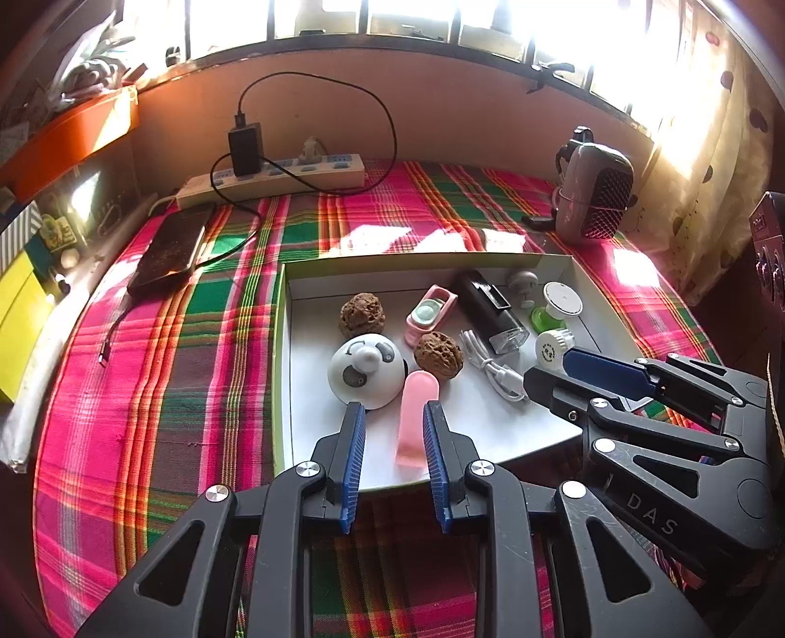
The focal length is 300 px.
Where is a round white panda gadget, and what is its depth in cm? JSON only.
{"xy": [366, 371], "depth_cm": 15.7}
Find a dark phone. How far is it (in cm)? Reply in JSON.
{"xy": [167, 264], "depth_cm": 21.5}
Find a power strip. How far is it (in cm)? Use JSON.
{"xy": [333, 171], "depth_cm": 32.7}
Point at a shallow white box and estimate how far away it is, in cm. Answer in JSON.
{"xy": [505, 430], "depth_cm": 16.2}
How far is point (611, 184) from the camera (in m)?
0.25
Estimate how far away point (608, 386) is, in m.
0.13
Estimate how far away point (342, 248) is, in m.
0.26
